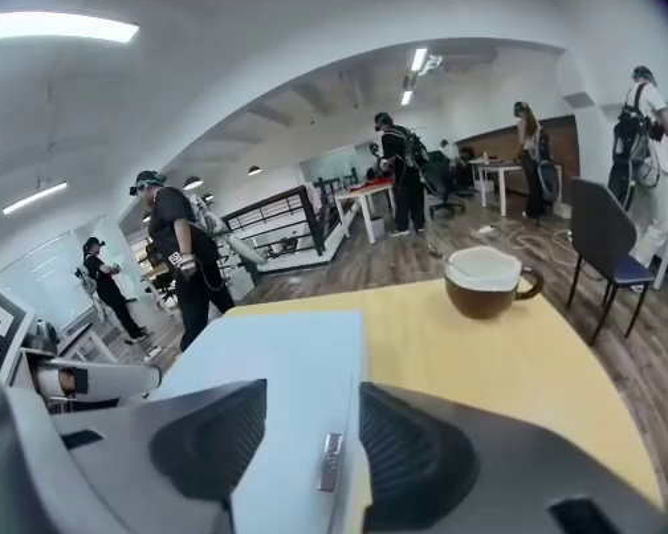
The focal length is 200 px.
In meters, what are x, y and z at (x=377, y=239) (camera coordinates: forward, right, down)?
(3.032, 0.656, -0.425)

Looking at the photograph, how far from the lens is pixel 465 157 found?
16.779 feet

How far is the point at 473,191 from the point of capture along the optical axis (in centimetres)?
486.4

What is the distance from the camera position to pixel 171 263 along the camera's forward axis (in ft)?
3.59

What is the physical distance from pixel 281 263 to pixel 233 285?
792 mm

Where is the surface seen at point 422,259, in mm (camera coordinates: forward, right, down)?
(2104, 954, -93)

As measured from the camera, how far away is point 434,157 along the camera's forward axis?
3636 millimetres

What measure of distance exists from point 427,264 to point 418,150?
1.57 metres

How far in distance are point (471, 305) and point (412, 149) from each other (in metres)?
2.77

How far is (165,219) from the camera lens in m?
1.03

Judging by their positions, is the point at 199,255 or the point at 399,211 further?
the point at 399,211

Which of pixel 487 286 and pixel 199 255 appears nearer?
pixel 487 286

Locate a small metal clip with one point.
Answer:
[332, 460]

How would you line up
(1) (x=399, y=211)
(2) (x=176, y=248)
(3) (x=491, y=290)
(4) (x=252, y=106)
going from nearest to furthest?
(3) (x=491, y=290)
(2) (x=176, y=248)
(4) (x=252, y=106)
(1) (x=399, y=211)

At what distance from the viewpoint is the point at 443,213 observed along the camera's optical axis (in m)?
3.50

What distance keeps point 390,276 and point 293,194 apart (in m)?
1.50

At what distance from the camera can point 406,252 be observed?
2356 mm

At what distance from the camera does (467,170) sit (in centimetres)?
509.9
